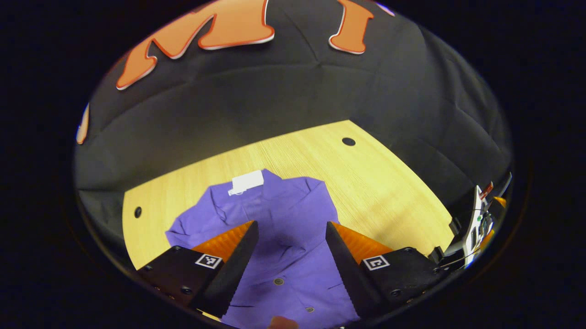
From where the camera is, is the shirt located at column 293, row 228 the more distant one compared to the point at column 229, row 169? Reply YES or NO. NO.
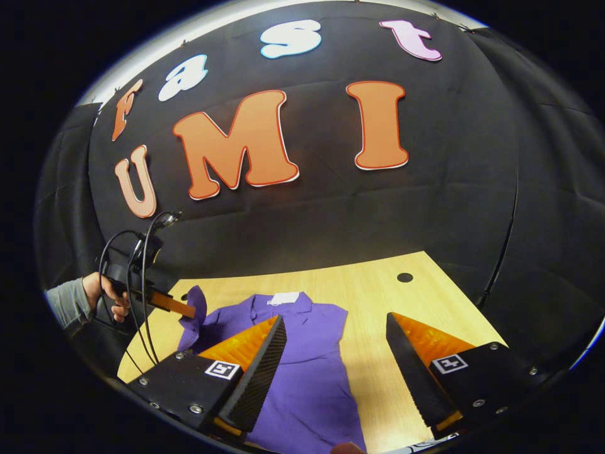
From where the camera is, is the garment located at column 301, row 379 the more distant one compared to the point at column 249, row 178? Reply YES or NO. NO.
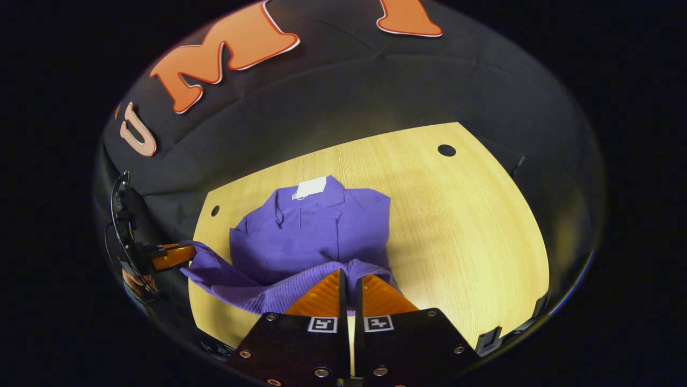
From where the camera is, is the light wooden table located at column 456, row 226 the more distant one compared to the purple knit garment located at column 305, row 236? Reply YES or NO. NO.
